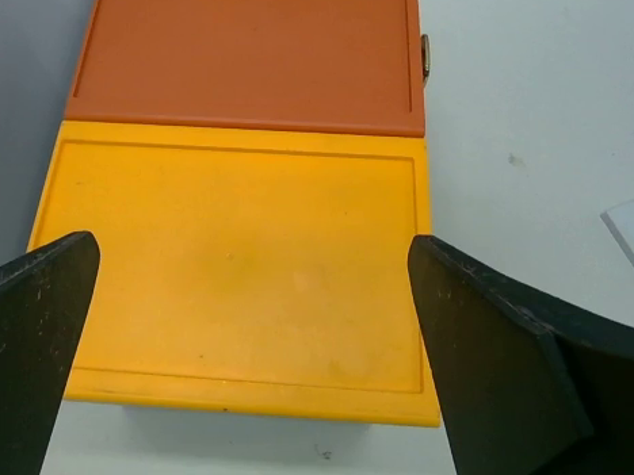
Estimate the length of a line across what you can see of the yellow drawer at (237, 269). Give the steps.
True size ≈ 15.9 cm
Edge pixels: (231, 411), (244, 130)
Size in pixels = sqrt((244 - 231)^2 + (411 - 130)^2) = 281 px
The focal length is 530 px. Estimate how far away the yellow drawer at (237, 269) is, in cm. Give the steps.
Depth = focal length * true size / size in pixels = 530 * 15.9 / 281 = 30.0 cm
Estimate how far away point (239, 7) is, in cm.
37.3
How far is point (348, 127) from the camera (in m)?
0.328
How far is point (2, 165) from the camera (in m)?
0.511
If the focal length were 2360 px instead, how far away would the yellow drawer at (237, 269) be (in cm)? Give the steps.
Depth = focal length * true size / size in pixels = 2360 * 15.9 / 281 = 133.5 cm
